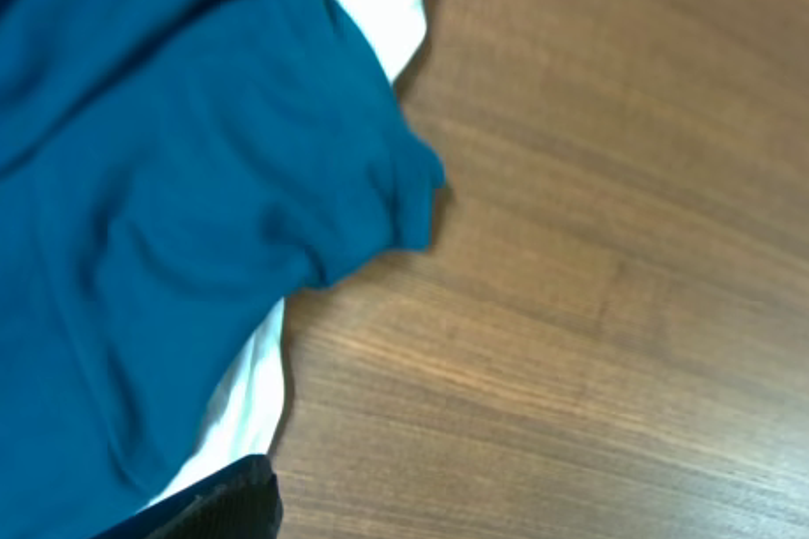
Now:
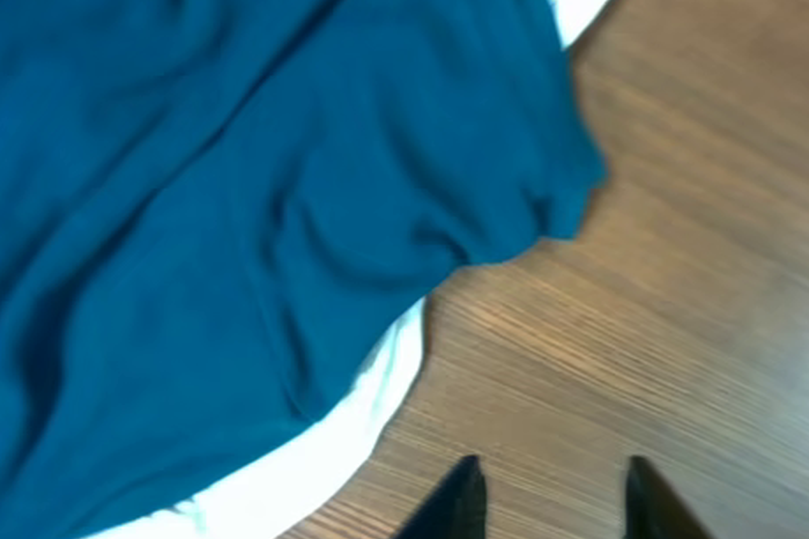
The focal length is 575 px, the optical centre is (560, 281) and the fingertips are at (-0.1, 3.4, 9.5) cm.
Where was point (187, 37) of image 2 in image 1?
out of view
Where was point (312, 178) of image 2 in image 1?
[143, 192]
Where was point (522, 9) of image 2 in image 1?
[344, 45]
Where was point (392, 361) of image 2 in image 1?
[248, 407]
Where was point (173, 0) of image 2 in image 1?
out of view
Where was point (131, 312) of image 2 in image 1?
out of view
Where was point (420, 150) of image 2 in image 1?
[261, 153]
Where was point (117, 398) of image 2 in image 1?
out of view
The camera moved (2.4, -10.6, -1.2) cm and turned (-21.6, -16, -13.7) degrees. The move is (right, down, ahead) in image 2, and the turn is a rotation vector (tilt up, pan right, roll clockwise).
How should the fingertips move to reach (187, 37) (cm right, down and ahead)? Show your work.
In image 1: out of view, so can't triangulate
Depth by eye ≈ 22.5 cm
Right of the camera ≈ -14.8 cm
Down from the camera ≈ -9.7 cm
Offset = (right, down, depth) − fingertips = (-14.8, -9.7, 22.5) − (-0.1, 3.4, 9.5) = (-14.7, -13.1, 13.0) cm
Between the fingers? no
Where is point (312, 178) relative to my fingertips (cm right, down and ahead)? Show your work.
In image 1: (143, 192)
Lens distortion: small
Corrected for the turn = (143, 192) rotated by (21.6, 16, 13.7) degrees = (363, -107)
Parallax in y = -107 − 178 = -285 px
Pixels from centre = -107 − 281 = -388 px
Depth = (focal length × move down − pixels from centre × move ahead) / parallax = (575 × (-10.6) − (-388) × (-1.2)) / (-285) = (-6095 − 465.6) / (-285) = -6560.6 / (-285) = 23.0 cm
Right of the camera = (x − centre x) × depth / focal length = (312 − 560) × 23.0 / 575 = -9.9 cm
Down from the camera = (y − centre y) × depth / focal length = (178 − 281) × 23.0 / 575 = -4.1 cm
Offset = (right, down, depth) − fingertips = (-9.9, -4.1, 23.0) − (-0.1, 3.4, 9.5) = (-9.8, -7.5, 13.5) cm
Between the fingers? no
